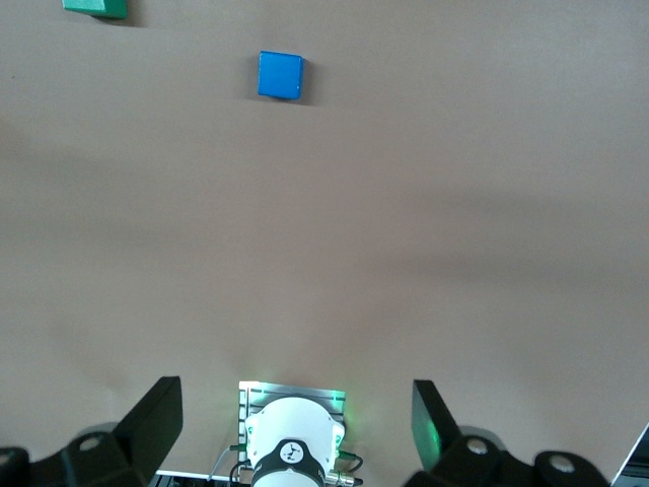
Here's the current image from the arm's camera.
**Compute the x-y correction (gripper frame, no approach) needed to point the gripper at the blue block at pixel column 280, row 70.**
left 42 millimeters, up 233 millimeters

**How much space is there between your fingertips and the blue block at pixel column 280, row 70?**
411 millimeters

